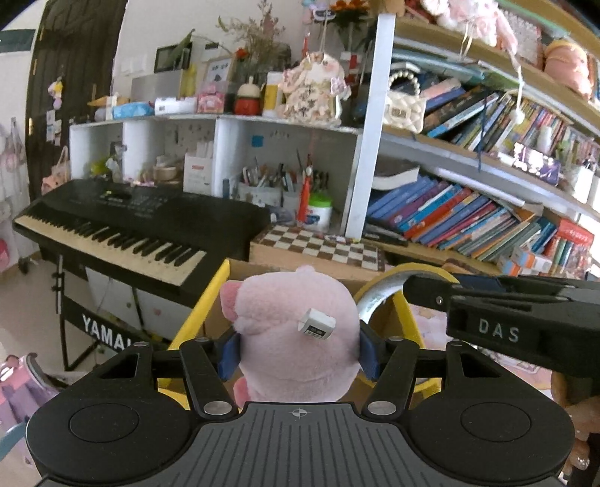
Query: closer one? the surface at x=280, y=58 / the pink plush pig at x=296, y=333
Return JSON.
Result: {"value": "pink plush pig at x=296, y=333"}
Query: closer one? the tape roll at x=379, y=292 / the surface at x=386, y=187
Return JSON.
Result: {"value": "tape roll at x=379, y=292"}
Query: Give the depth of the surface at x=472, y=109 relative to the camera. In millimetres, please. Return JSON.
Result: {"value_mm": 519}
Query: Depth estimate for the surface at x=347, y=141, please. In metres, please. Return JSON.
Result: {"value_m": 0.838}
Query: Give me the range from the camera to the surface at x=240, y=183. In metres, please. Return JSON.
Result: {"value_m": 0.854}
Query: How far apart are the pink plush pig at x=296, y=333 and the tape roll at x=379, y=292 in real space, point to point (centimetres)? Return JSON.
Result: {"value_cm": 8.2}
